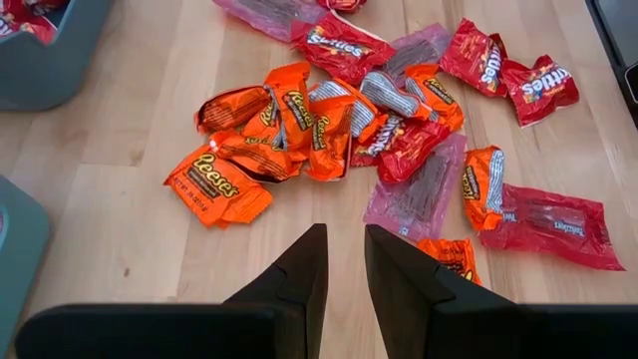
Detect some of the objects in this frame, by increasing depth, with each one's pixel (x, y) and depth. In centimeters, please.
1. blue-gray plastic bin: [24, 224], 20.0 cm
2. blue-gray plastic bin: [35, 75], 23.4 cm
3. orange candy packet: [458, 256], 23.6 cm
4. orange candy packet: [209, 185], 24.3 cm
5. orange candy packet: [258, 159], 24.6 cm
6. orange candy packet: [287, 84], 25.5 cm
7. orange candy packet: [331, 139], 25.7 cm
8. orange candy packet: [483, 173], 26.2 cm
9. red licorice packet: [573, 229], 26.3 cm
10. orange candy packet: [230, 109], 26.5 cm
11. red candy packet: [367, 153], 27.1 cm
12. red candy packet: [411, 148], 27.2 cm
13. orange candy packet: [422, 82], 30.0 cm
14. red candy packet: [347, 52], 30.5 cm
15. red licorice packet: [536, 92], 30.7 cm
16. red licorice packet: [475, 57], 32.3 cm

